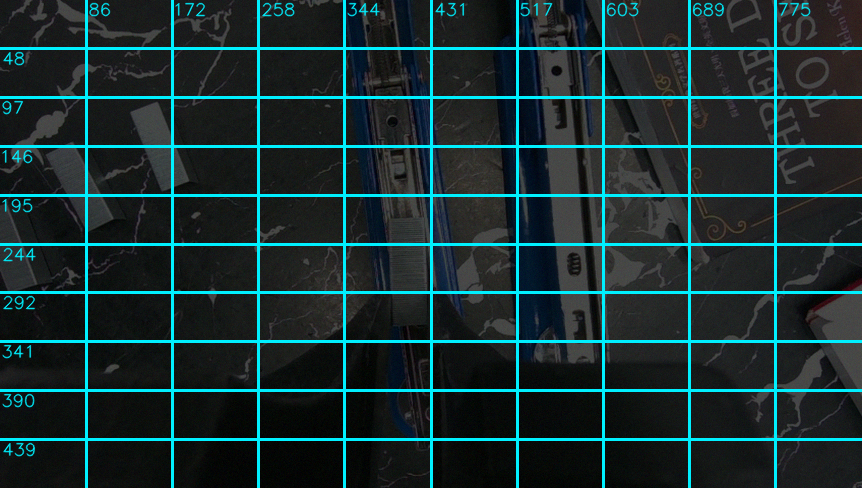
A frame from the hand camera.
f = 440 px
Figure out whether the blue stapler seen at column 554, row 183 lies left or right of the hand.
To reach the blue stapler seen at column 554, row 183, the hand has to go right.

